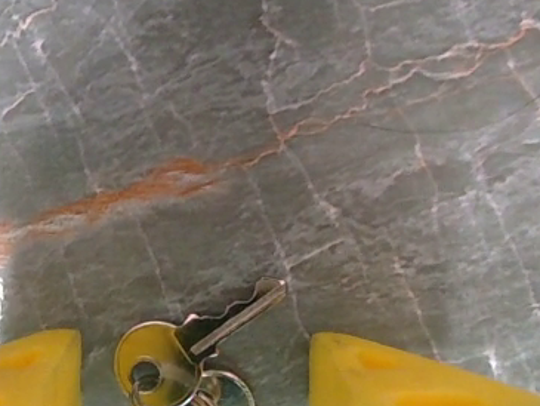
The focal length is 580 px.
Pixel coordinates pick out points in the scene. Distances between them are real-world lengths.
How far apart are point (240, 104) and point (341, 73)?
1.5cm

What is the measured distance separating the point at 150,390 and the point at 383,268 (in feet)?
0.138

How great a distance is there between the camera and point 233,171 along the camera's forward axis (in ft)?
0.286

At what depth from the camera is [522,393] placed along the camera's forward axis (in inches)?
3.05

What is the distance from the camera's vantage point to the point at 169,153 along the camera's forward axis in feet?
0.280

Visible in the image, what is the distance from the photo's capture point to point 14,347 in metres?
0.081

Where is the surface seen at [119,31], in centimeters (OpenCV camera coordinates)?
(-2.2, -2.5, 8.0)

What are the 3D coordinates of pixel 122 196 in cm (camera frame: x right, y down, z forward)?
(-2.3, -0.1, 8.7)

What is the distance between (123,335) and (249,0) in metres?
0.056

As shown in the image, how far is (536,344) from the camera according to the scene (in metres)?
0.099

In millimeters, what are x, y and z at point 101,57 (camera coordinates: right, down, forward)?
(-24, -21, 80)

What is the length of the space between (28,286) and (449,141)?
68 millimetres

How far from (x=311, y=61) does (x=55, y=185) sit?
43 millimetres

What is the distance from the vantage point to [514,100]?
0.286 ft

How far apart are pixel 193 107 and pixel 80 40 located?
0.019 metres

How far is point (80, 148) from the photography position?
0.084 metres

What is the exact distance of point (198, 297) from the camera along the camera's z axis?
0.093m

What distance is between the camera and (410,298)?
95 mm
